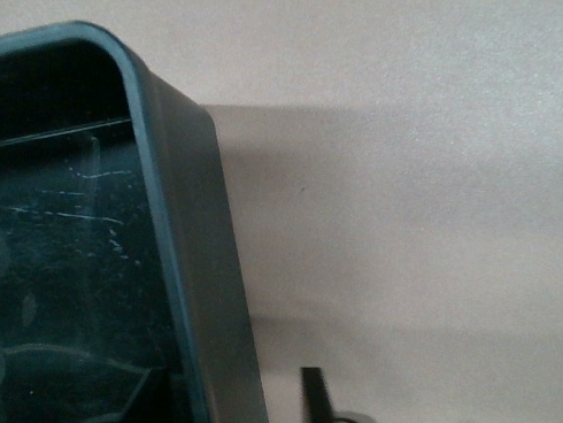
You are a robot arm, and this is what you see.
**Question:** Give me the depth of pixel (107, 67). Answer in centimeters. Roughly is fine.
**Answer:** approx. 11 centimeters

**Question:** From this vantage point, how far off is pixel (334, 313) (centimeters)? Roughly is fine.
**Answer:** approx. 21 centimeters

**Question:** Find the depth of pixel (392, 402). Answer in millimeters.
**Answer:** approx. 209 millimeters

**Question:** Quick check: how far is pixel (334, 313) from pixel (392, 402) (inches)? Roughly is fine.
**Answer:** approx. 2 inches

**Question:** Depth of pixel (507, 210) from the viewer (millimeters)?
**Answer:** approx. 191 millimeters

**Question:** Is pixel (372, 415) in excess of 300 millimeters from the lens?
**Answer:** no

